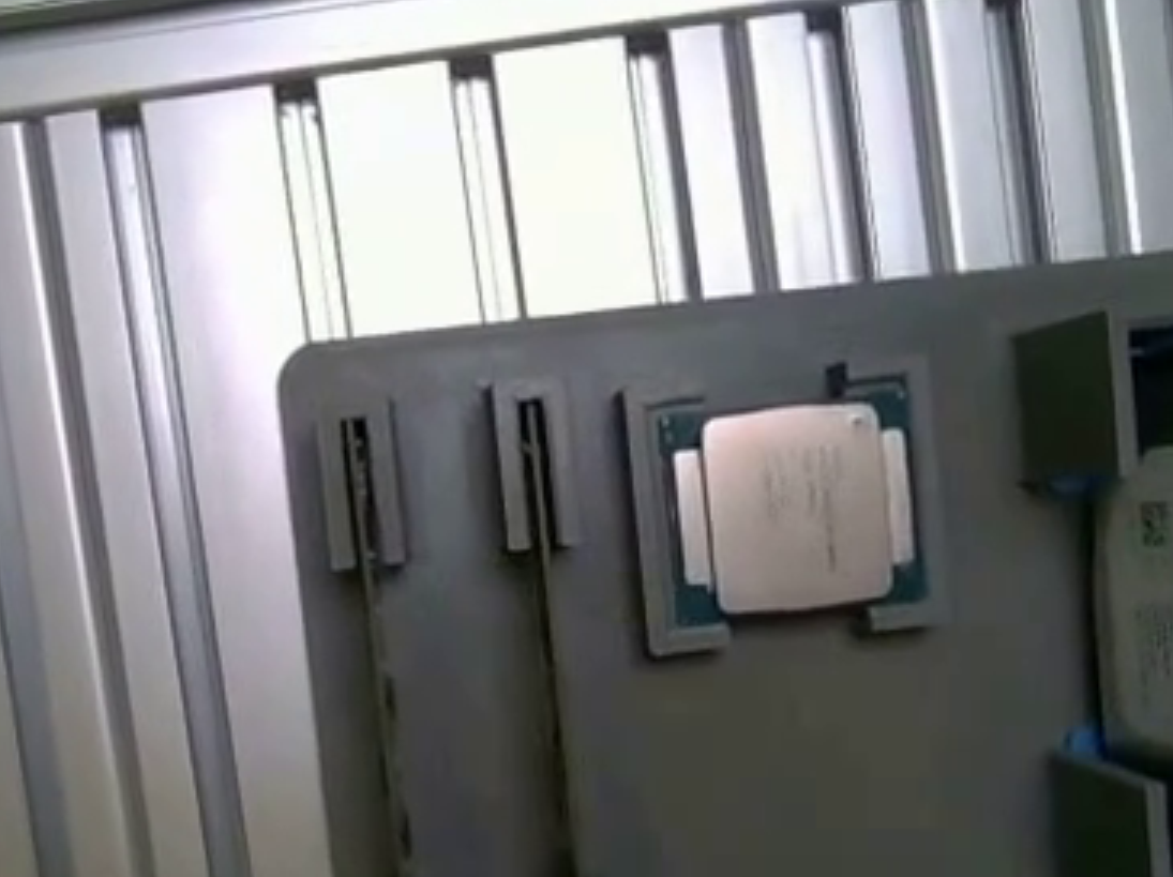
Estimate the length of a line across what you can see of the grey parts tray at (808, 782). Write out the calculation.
Real size: about 17.1 cm
Edges: (321, 730), (1087, 677)
Size in pixels = sqrt((1087 - 321)^2 + (730 - 677)^2) = 768 px
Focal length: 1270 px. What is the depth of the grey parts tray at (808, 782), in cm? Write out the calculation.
Distance = focal length * real size / size in pixels = 1270 * 17.1 / 768 = 28.3 cm
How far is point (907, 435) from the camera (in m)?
0.267
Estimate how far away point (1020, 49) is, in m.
0.284
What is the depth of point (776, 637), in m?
0.279
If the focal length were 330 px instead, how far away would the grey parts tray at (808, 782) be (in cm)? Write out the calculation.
Distance = focal length * real size / size in pixels = 330 * 17.1 / 768 = 7.3 cm
